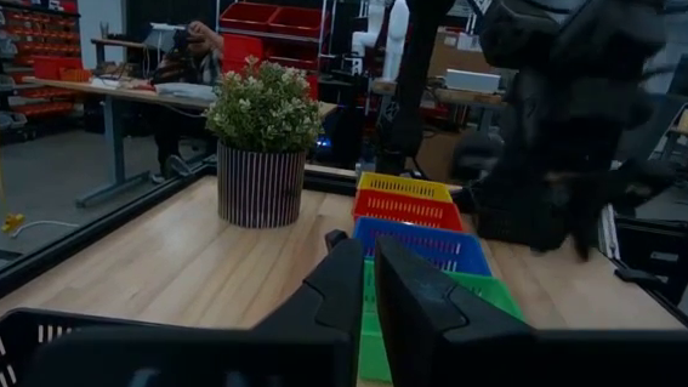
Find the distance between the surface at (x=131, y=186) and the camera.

About 322.6 centimetres from the camera.

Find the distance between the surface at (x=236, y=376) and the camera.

About 3.4 centimetres from the camera.

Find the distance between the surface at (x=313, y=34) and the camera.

About 344.8 centimetres from the camera.

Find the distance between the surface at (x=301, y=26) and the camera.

About 355.6 centimetres from the camera.

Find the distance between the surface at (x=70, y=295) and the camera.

About 40.1 centimetres from the camera.

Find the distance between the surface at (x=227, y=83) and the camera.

About 56.8 centimetres from the camera.

